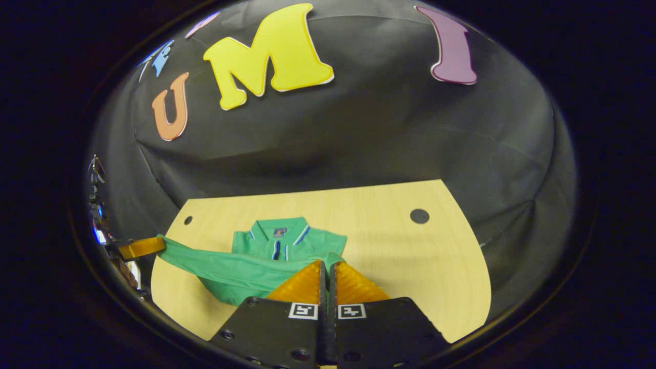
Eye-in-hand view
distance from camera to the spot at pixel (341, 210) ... 458 mm
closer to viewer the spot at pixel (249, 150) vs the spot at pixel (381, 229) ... the spot at pixel (381, 229)
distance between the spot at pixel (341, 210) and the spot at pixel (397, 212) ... 158 mm
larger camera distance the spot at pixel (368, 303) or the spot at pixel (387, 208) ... the spot at pixel (387, 208)
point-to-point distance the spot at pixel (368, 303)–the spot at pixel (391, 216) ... 377 mm
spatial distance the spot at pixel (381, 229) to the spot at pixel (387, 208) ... 79 mm
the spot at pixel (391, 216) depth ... 411 mm
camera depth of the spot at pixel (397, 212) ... 414 mm
